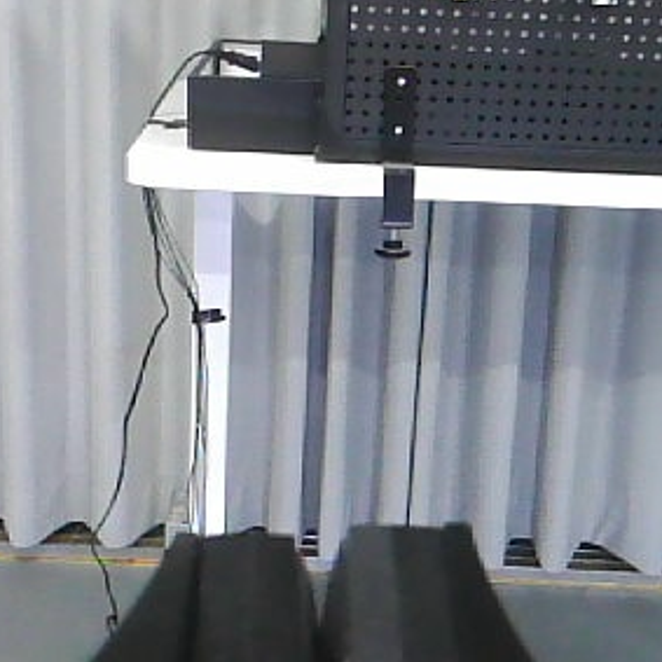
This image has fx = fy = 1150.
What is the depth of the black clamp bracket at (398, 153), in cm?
107.2
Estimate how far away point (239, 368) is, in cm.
191.9
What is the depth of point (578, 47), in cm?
106.2
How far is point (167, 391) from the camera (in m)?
1.950
